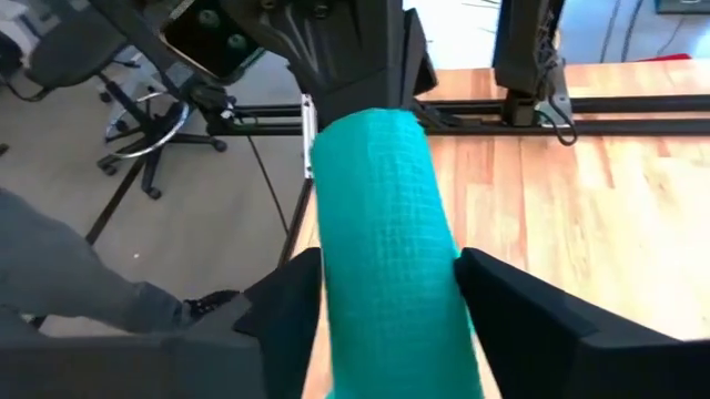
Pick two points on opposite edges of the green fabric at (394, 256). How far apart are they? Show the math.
Physical size ~ 3.7 cm
Endpoints: (325, 262), (456, 251)
Apparent size = sqrt((456 - 325)**2 + (262 - 251)**2) = 131 px
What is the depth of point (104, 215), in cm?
176.6
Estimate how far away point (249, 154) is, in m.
1.839
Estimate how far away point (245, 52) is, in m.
0.158
